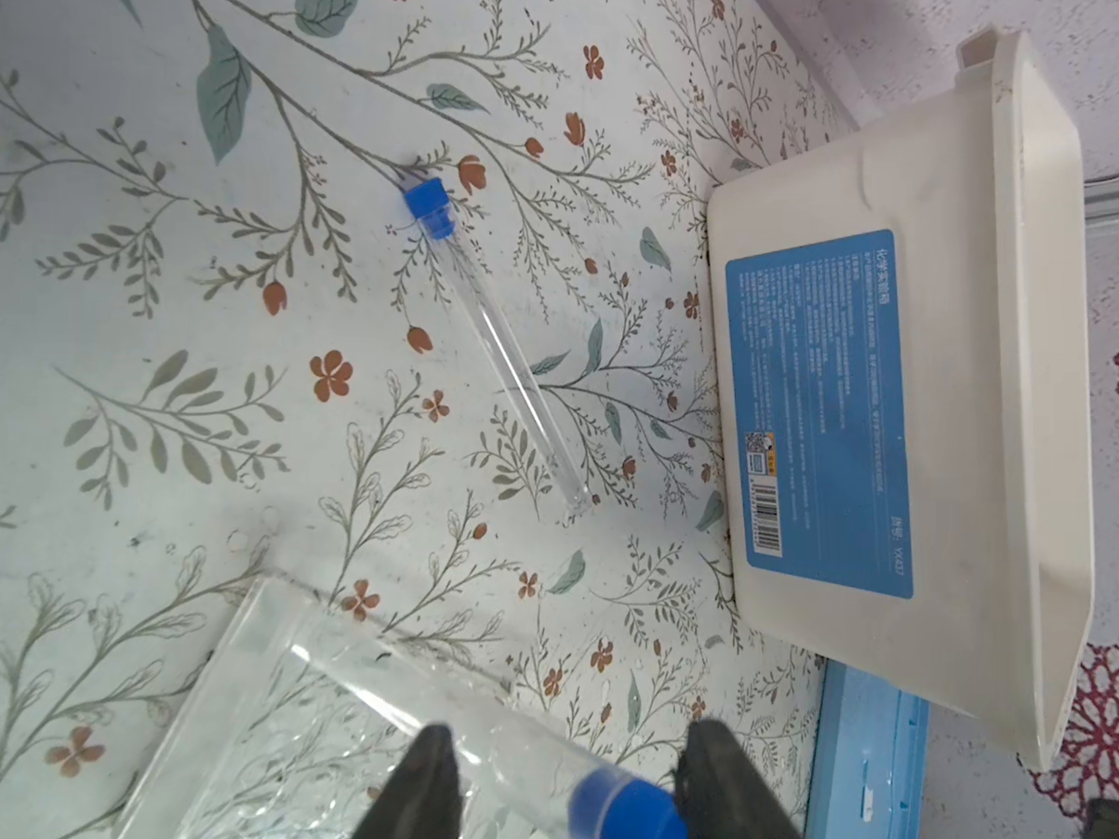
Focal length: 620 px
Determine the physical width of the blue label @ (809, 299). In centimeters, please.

9.6 centimeters

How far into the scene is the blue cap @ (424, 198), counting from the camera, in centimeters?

24.6 centimeters

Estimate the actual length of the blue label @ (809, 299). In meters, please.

0.182 meters

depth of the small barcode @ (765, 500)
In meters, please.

0.389 meters

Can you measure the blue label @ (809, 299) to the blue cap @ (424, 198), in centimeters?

21.8 centimeters

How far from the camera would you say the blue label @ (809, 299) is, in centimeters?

35.1 centimeters

